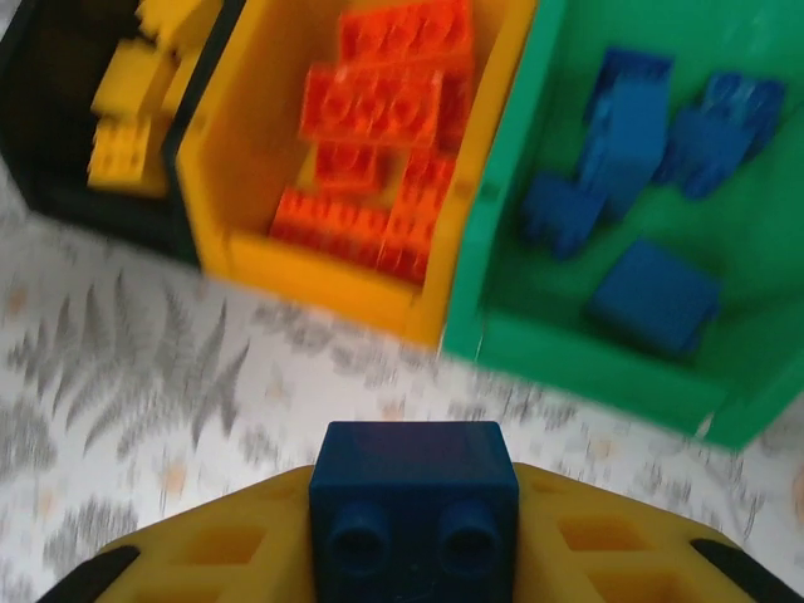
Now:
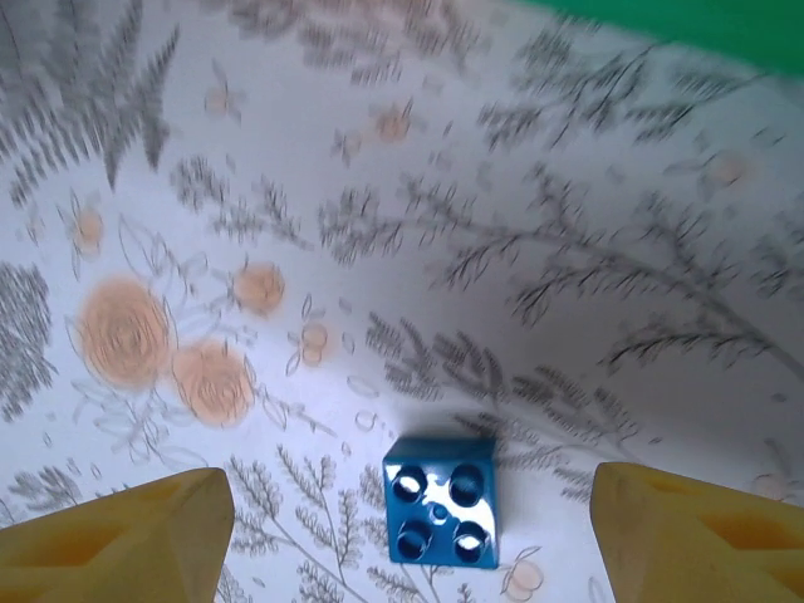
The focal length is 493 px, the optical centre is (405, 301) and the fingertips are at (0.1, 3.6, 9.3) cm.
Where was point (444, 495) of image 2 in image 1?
out of view
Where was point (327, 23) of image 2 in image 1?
[348, 347]
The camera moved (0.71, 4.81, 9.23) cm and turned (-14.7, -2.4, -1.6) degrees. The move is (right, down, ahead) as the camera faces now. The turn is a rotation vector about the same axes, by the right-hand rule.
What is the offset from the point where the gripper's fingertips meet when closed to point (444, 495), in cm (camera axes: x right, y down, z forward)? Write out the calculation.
Same point in image 1: out of view, so can't triangulate
Estimated depth ~ 13.8 cm
Right of the camera = (x - centre x) * depth / focal length = (444 - 405) * 13.8 / 493 = 1.1 cm
Down from the camera = (y - centre y) * depth / focal length = (495 - 301) * 13.8 / 493 = 5.4 cm
Offset = (right, down, depth) - fingertips = (1.1, 5.4, 13.8) - (0.1, 3.6, 9.3) = (1.0, 1.8, 4.5) cm
Between the fingers? no
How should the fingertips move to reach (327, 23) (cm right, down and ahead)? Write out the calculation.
Same point in image 1: (348, 347)
Lens distortion: small
With the camera's turn undone = (348, 347) rotated by (14.7, 2.4, 1.6) degrees = (369, 218)
Parallax in y = 218 - 23 = 195 px
Pixels from centre = 218 - 301 = -83 px
Depth = (focal length * move down - pixels from centre * move ahead) / parallax = (493 * 4.81 - (-83) * 9.23) / 195 = (2371.33 - (-766.09)) / 195 = 3137.42 / 195 = 16.1 cm
Right of the camera = (x - centre x) * depth / focal length = (327 - 405) * 16.1 / 493 = -2.5 cm
Down from the camera = (y - centre y) * depth / focal length = (23 - 301) * 16.1 / 493 = -9.1 cm
Offset = (right, down, depth) - fingertips = (-2.5, -9.1, 16.1) - (0.1, 3.6, 9.3) = (-2.6, -12.7, 6.8) cm
Between the fingers? no
